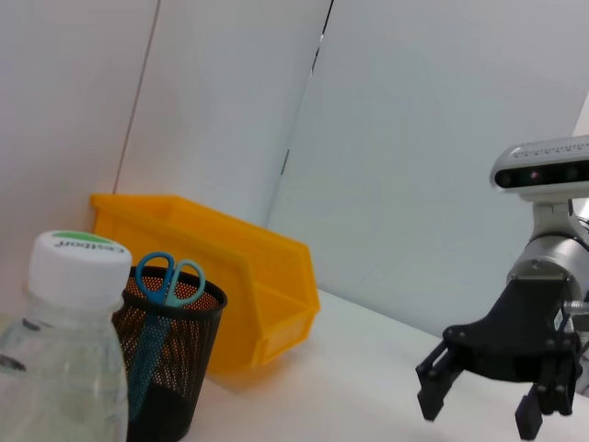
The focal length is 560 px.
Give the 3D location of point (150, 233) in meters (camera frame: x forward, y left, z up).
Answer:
(0.522, 0.128, -0.009)

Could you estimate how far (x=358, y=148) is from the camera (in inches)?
34.95

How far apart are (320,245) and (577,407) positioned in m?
0.423

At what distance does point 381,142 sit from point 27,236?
552 millimetres

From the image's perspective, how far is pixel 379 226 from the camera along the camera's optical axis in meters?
0.884

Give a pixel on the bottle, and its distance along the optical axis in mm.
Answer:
(59, 359), 191 mm

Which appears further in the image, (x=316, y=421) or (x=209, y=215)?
(x=209, y=215)

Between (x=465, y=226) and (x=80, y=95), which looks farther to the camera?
(x=465, y=226)

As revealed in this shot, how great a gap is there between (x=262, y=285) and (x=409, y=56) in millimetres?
448

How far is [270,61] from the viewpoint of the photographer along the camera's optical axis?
2.525 ft

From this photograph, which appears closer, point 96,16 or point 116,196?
point 96,16

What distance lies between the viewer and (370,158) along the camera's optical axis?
88.2 cm

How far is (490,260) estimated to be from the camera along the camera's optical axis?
0.836 meters

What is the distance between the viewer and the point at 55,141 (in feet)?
1.575

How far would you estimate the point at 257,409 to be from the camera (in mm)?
484

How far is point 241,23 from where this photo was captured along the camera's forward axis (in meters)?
0.673

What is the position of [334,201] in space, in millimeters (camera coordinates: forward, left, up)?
(908, -76, 36)

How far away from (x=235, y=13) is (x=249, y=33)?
0.047 meters
